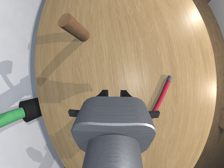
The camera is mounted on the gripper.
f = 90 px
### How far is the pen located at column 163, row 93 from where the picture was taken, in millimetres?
163 millimetres

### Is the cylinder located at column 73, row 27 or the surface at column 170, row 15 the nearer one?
the cylinder located at column 73, row 27

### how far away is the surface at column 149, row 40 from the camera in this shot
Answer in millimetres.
168 millimetres

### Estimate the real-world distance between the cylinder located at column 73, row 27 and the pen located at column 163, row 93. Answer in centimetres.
20.4 centimetres

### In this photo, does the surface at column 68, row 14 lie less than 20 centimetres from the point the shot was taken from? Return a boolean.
true

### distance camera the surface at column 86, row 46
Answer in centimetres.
19.4 centimetres

